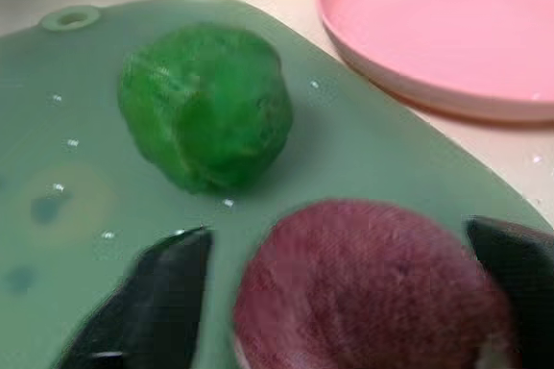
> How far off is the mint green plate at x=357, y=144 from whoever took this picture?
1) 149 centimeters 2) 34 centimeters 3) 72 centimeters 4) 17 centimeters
4
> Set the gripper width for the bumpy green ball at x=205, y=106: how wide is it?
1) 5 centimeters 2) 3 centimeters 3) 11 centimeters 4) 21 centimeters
1
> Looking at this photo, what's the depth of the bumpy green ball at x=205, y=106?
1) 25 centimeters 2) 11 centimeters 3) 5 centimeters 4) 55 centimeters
2
